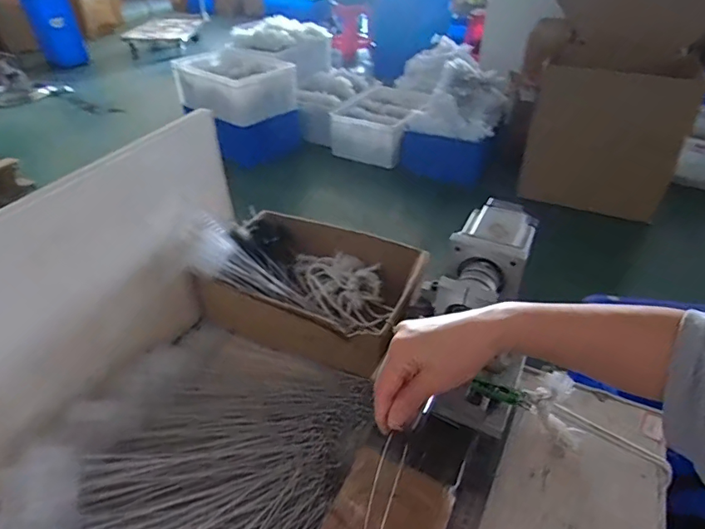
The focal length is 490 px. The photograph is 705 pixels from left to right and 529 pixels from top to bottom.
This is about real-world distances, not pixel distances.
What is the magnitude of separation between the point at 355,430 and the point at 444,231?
5.756 feet

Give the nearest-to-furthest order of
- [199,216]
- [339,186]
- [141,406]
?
[141,406] → [199,216] → [339,186]

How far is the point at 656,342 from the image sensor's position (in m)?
0.36

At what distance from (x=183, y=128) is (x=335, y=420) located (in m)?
0.39

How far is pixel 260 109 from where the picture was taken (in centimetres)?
217.8

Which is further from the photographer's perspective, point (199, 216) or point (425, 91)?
point (425, 91)

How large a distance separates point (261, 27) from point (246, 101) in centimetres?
50.8

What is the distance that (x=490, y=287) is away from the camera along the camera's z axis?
528 mm

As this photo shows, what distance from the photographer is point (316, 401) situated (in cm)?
58.1

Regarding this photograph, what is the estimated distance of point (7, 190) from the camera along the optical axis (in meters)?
2.04

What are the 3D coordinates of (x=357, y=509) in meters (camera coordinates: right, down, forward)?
(0.004, 0.224, 0.446)

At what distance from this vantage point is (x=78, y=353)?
0.55m

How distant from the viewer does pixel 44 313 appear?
0.53 m

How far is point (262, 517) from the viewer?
0.46m

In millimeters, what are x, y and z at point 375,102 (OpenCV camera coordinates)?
(117, -826, 2488)

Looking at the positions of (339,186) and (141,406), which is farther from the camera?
(339,186)

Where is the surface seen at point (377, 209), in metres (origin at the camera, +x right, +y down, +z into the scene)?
(0.117, -0.256, 2.253)

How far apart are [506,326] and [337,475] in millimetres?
259

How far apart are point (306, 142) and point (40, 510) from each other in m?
2.15

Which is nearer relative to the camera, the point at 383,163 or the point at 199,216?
the point at 199,216

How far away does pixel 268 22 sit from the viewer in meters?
2.40

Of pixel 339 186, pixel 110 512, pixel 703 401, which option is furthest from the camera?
pixel 339 186

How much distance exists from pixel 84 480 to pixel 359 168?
2.00m
